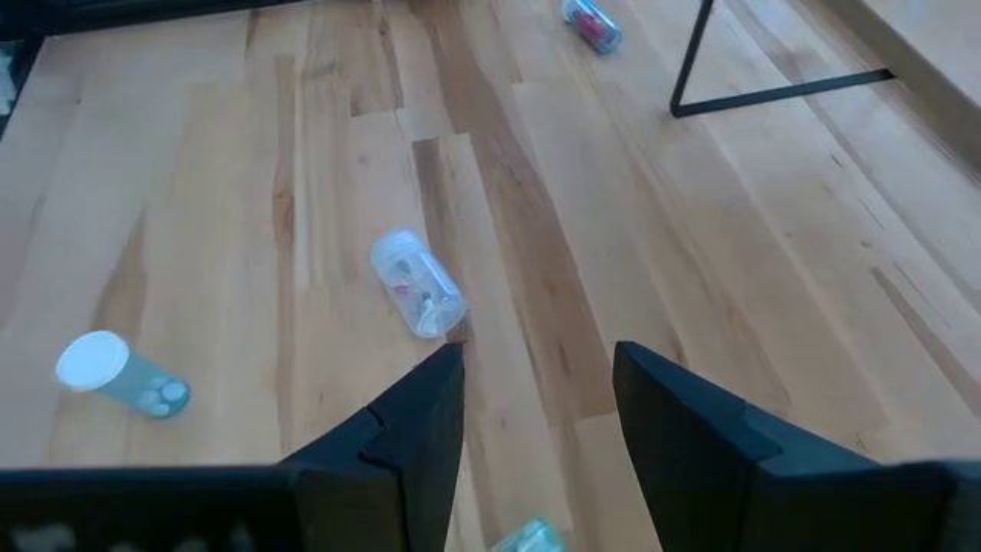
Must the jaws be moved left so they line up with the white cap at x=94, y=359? Yes.
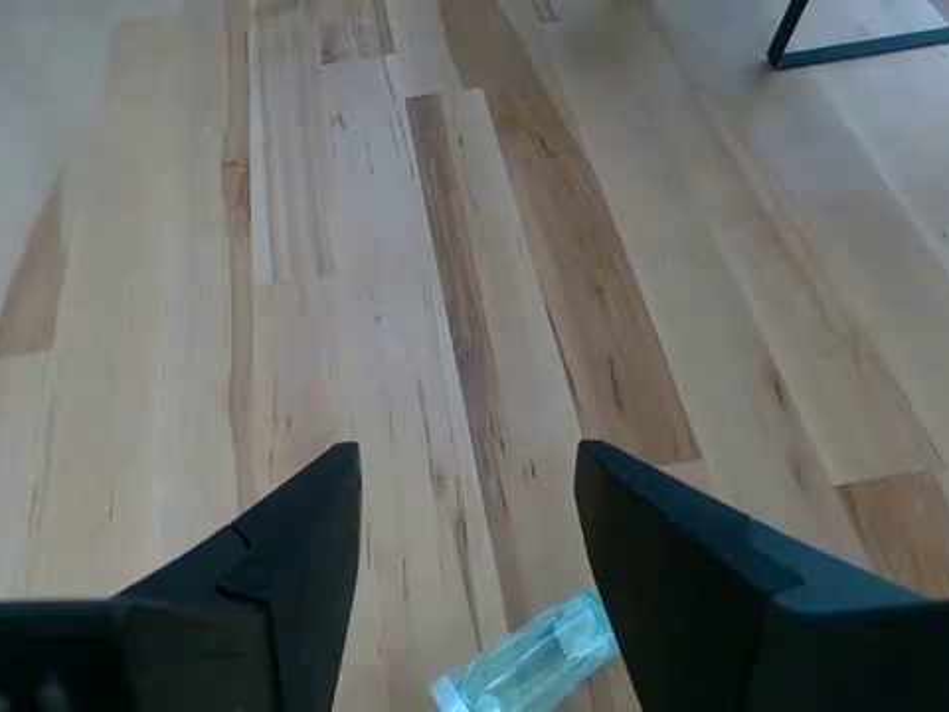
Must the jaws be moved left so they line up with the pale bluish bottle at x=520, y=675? No.
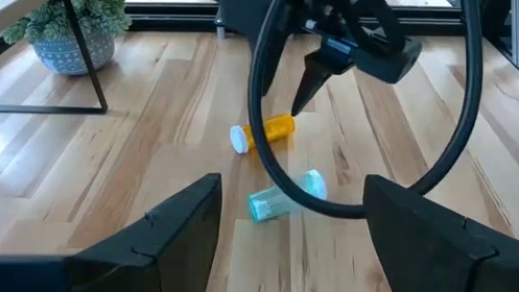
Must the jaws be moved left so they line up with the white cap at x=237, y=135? Yes.
